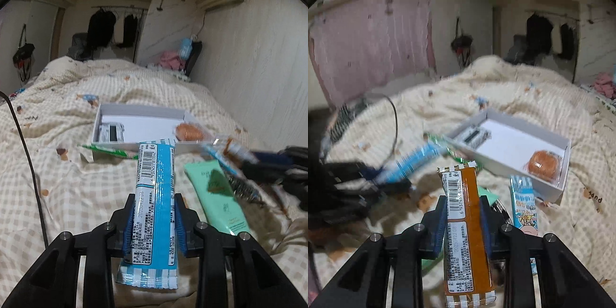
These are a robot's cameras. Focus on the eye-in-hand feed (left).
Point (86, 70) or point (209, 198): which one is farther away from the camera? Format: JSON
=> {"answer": "point (86, 70)"}
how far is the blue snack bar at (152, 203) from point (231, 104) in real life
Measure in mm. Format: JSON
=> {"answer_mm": 1019}
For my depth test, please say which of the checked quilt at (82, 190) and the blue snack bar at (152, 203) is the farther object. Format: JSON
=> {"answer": "checked quilt"}
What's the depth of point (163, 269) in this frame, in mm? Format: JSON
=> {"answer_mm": 72}
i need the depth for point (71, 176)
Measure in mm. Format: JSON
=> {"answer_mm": 162}
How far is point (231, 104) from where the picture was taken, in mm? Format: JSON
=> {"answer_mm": 870}
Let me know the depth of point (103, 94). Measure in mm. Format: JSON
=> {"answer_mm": 384}
